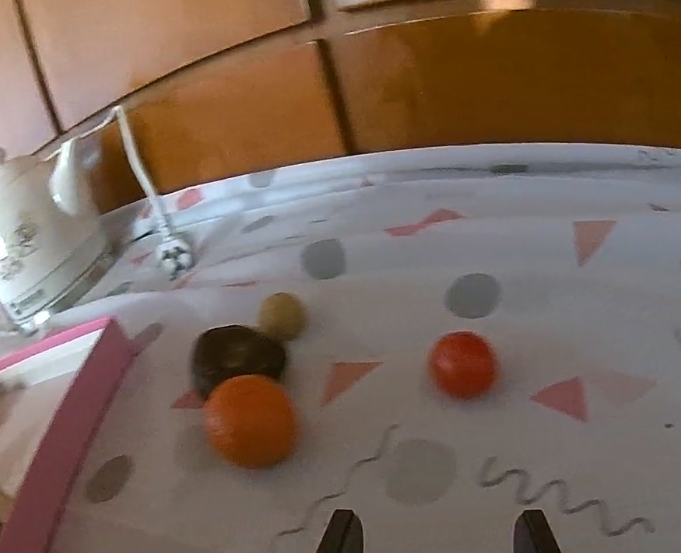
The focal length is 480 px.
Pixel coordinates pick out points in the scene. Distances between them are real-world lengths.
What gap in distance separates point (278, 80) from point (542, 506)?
419 millimetres

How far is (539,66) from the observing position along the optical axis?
1.146ft

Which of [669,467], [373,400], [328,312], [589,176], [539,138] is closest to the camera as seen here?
[669,467]

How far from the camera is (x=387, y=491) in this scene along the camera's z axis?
168mm

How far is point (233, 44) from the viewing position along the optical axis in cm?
42.2

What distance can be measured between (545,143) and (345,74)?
185 mm

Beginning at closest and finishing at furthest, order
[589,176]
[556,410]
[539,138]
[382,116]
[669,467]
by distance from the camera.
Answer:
[669,467] → [556,410] → [589,176] → [539,138] → [382,116]

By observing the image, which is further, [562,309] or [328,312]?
[328,312]

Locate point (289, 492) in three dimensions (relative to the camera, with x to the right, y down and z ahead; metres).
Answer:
(-0.023, 0.085, 0.178)

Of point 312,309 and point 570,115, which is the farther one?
point 570,115

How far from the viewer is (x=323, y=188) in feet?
1.441

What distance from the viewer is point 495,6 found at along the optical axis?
33.7 centimetres

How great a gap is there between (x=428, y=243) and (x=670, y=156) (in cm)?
22.9

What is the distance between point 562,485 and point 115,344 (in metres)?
0.271

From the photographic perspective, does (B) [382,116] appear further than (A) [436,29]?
Yes

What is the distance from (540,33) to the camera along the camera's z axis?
1.099ft

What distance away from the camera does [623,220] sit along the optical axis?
0.240 m

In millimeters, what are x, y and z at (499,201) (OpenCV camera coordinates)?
(113, -58, 337)

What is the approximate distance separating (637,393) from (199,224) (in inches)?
16.76

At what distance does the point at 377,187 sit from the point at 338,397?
22.6 centimetres

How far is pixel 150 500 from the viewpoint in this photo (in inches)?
7.56

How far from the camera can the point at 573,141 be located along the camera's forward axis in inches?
14.53

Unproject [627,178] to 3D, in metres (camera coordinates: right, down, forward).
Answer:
(0.217, -0.089, 0.325)
